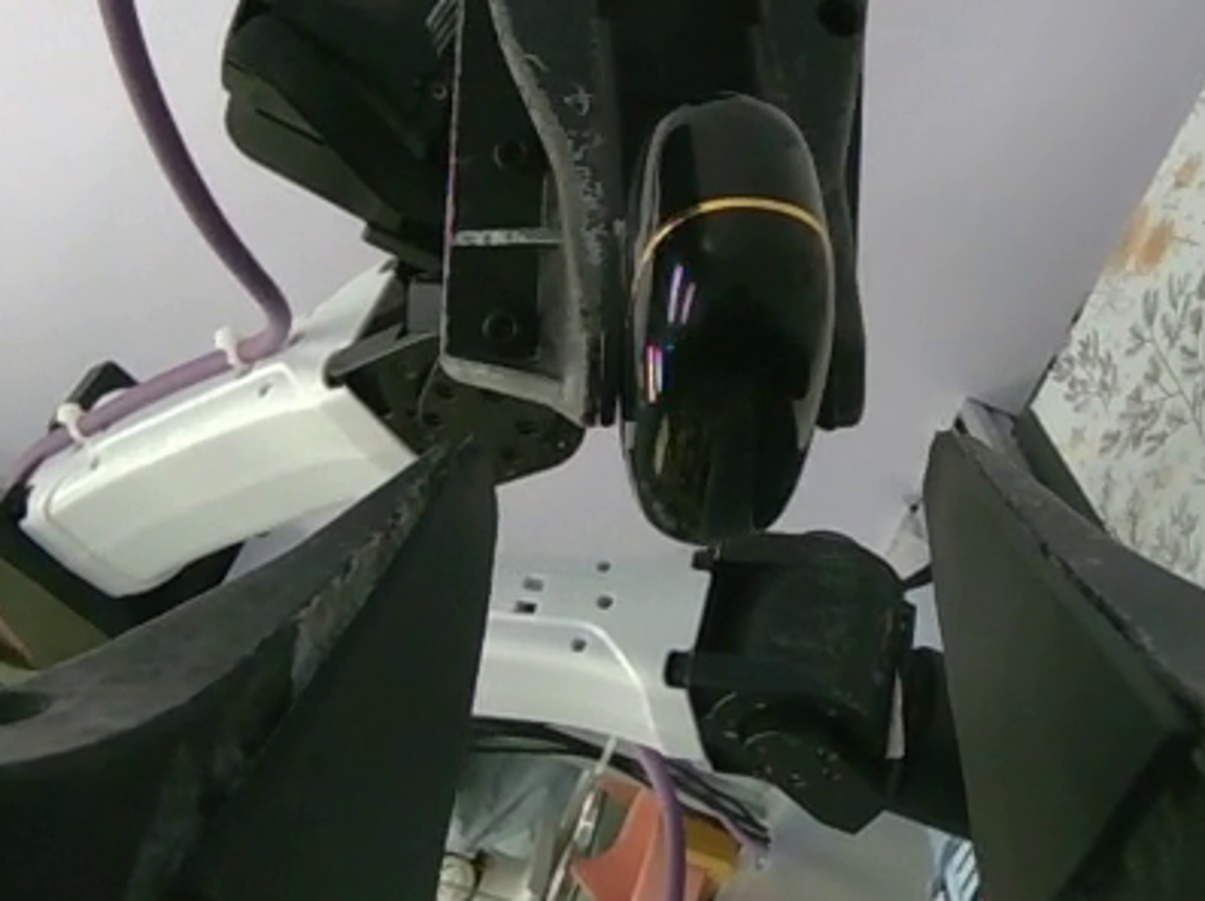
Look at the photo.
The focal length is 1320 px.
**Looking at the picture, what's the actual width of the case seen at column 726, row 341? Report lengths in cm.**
~2.1 cm

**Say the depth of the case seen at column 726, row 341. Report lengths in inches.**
~5.5 in

